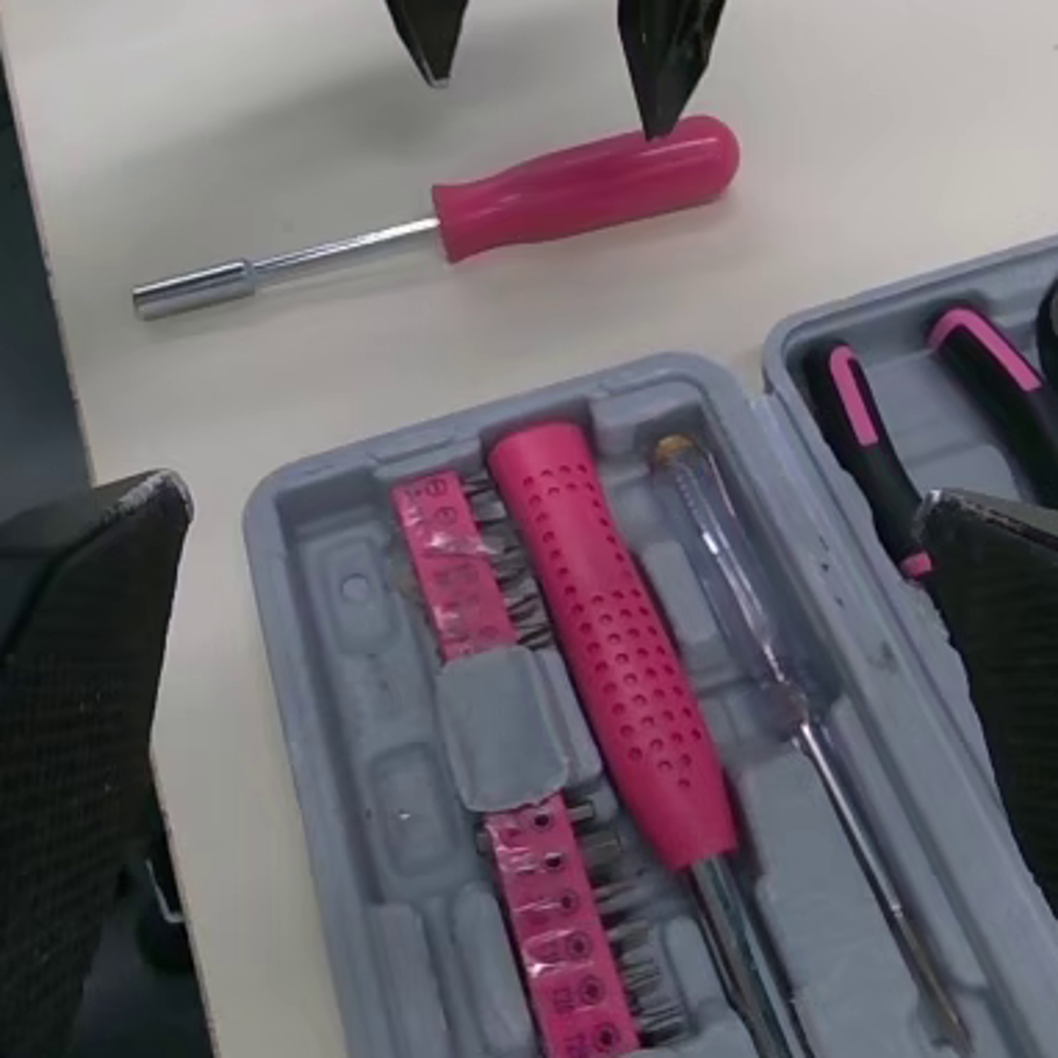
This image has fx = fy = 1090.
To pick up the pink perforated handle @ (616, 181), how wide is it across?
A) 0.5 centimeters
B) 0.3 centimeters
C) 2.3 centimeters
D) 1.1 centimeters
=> C
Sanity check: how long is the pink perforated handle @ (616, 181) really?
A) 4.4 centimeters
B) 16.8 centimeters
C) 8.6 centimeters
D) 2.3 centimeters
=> C
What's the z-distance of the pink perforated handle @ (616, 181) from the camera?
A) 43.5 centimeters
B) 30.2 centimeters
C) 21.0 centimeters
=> B
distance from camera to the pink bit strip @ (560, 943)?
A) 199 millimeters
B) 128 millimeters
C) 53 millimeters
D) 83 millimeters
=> A
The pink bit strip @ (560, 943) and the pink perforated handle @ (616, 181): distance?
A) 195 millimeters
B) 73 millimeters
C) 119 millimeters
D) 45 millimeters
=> A
